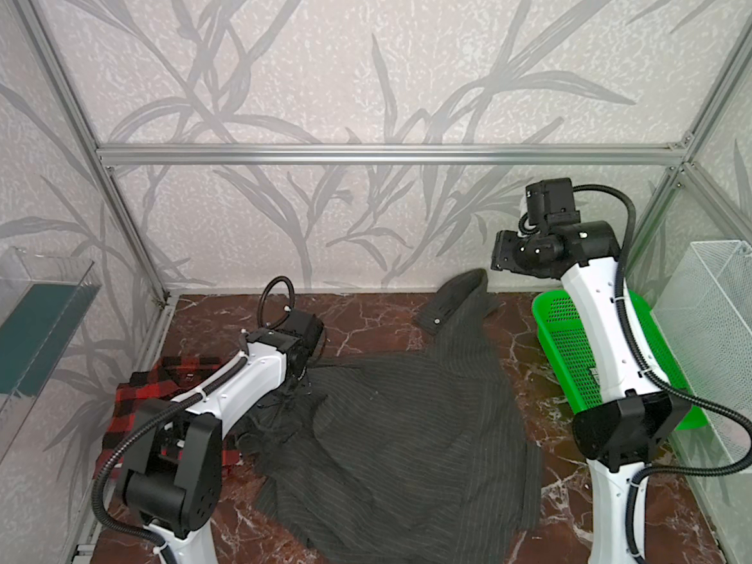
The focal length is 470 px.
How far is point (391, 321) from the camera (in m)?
1.20
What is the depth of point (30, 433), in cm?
81.7
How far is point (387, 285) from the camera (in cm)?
128.7
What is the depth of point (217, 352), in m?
1.13
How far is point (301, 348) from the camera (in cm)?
70.7
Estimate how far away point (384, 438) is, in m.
0.97
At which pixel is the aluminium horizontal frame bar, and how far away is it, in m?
(111, 158), 0.967 m
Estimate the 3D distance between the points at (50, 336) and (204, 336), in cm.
49.5
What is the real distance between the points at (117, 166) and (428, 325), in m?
0.78
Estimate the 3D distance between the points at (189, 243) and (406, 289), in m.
0.56
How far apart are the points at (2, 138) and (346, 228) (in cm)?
66.0
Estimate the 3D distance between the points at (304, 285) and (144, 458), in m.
0.83
